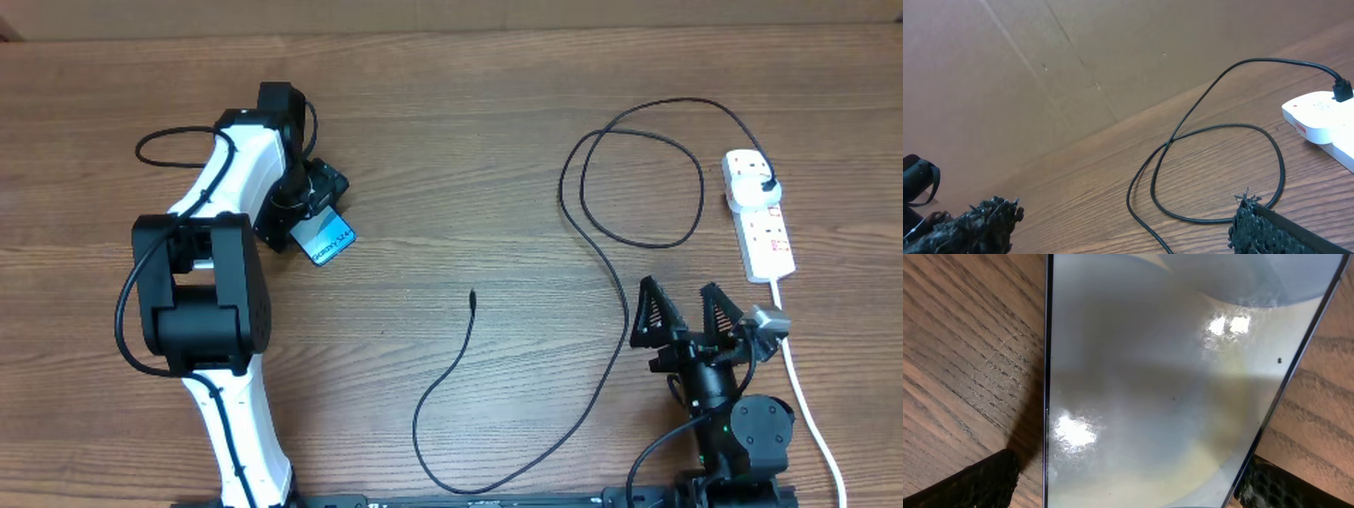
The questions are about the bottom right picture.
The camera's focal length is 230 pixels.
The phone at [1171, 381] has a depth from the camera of 8 cm.
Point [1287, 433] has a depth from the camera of 9 cm.
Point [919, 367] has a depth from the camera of 8 cm.
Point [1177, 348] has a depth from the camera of 8 cm.
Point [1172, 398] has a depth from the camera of 9 cm.
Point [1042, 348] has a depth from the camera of 8 cm.
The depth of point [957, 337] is 8 cm.
